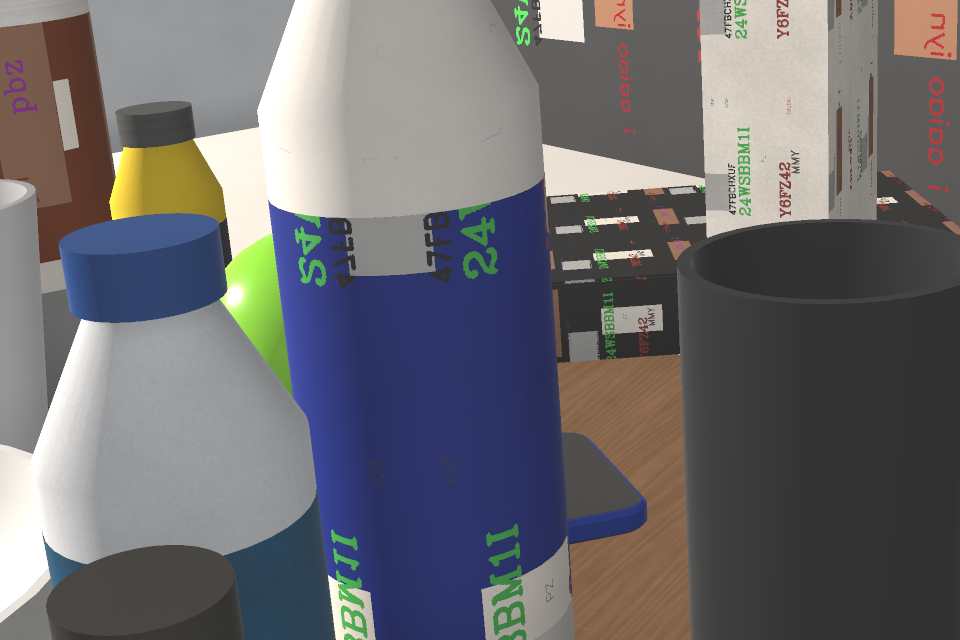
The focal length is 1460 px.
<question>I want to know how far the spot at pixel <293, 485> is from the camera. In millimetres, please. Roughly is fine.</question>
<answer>282</answer>
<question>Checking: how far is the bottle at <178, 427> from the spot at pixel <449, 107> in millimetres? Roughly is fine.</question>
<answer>98</answer>
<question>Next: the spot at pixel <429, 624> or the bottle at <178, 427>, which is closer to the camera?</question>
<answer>bottle at <178, 427></answer>
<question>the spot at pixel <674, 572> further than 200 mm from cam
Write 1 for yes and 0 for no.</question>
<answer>1</answer>
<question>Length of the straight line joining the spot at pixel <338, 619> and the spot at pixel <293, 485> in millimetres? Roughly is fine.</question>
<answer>98</answer>
